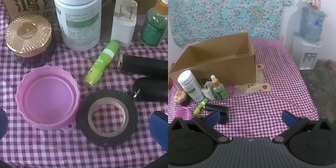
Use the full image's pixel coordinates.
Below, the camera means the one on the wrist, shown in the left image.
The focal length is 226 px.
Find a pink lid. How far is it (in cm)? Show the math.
Location: (48, 99)
Edges: (16, 102), (80, 93)
Span in pixels = √((80 − 16)² + (102 − 93)²) = 65 px
Physical span ≈ 8.0 cm
Depth = focal length × physical span / span in pixels = 226 × 8.0 / 65 = 27.8 cm
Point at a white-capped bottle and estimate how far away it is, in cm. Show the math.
Location: (78, 6)
Edges: (55, 6), (101, 6)
Span in pixels = 101 − 55 = 46 px
Physical span ≈ 5.3 cm
Depth = focal length × physical span / span in pixels = 226 × 5.3 / 46 = 26.0 cm
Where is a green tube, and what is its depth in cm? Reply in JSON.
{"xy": [102, 62], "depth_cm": 29.6}
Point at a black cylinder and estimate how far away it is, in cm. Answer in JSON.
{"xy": [150, 66], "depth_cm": 28.1}
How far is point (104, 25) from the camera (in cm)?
33.4
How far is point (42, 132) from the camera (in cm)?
26.6
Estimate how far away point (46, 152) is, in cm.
25.4
